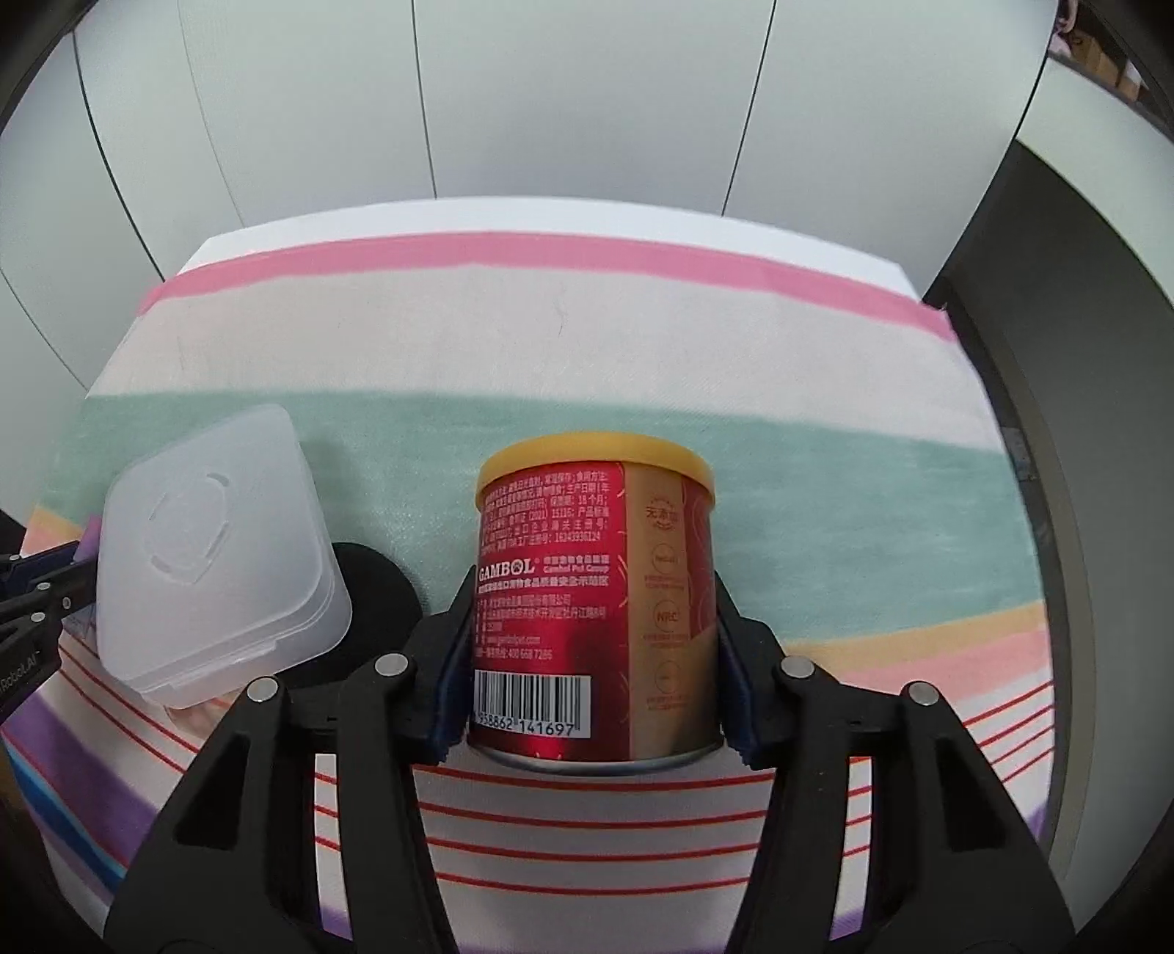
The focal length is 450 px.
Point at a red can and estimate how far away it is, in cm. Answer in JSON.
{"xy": [595, 610], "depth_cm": 7.9}
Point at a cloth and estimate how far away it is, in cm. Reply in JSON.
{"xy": [588, 353], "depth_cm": 16.8}
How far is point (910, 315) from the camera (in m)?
0.203
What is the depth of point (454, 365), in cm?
16.2
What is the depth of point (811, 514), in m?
0.140
